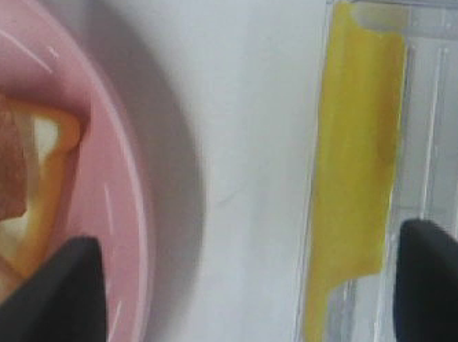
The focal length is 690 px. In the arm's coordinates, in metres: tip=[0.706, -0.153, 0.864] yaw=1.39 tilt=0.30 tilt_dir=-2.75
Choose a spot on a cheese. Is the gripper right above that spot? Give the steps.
Cheese: pixel (354, 151)
Going straight down, the gripper lands at: (287, 151)
Error right in the picture: about 0.022 m
Error up in the picture: about 0.005 m
Picture right, in the arm's axes = (cos(yaw), sin(yaw)) = (cos(1.39), sin(1.39)) = (0.180, 0.984)
Picture up, in the arm's axes = (-sin(yaw), cos(yaw)) = (-0.984, 0.180)
Move = error right * picture right + error up * picture up = 0.022 * (0.180, 0.984) + 0.005 * (-0.984, 0.180) = (-0.001, 0.023) m
New position = tip + move = (0.706, -0.153) + (-0.001, 0.023) = (0.705, -0.130) m
Distance to move = sqrt((-0.001)^2 + 0.023^2) = 0.023 m
Lined up (within 0.02 m)? 0.023 >= 0.02, so no
